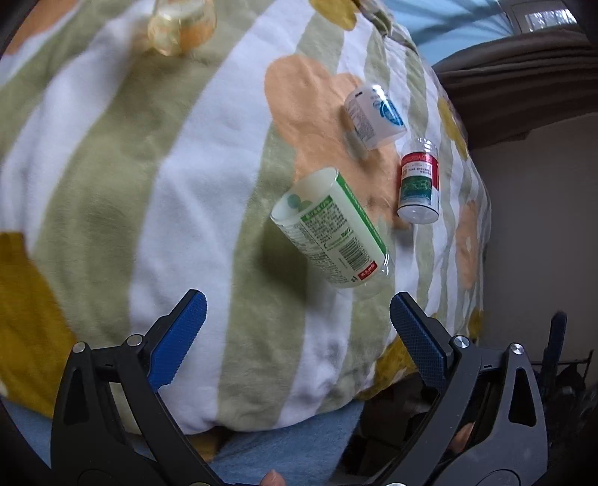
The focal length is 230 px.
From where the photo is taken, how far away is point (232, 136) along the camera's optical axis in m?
0.167

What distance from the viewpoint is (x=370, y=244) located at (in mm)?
167

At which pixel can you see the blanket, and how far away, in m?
(111, 168), 0.107 m

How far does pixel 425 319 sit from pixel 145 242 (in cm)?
15.3

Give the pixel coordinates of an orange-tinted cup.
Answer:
[181, 27]

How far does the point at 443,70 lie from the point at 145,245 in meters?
1.294

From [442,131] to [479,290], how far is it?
23.79 inches

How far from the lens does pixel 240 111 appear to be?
0.174 m

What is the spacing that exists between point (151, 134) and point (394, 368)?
41.2 cm

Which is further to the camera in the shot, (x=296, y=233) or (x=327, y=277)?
(x=327, y=277)

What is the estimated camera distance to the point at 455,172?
52.0cm

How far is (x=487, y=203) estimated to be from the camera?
68.3 centimetres

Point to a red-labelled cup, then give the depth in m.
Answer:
[418,183], 0.280 m

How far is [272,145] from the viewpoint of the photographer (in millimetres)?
192

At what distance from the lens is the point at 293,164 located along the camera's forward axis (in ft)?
0.670

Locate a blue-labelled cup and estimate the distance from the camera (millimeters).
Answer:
(375, 117), 244 millimeters

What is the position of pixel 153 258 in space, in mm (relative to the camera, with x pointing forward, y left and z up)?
(119, 88, -18)

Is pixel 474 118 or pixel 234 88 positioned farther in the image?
pixel 474 118

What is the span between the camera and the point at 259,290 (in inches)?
6.62

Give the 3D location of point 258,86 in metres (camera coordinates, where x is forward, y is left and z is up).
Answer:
(0.190, 0.040, 0.138)

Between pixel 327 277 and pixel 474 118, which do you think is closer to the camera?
pixel 327 277
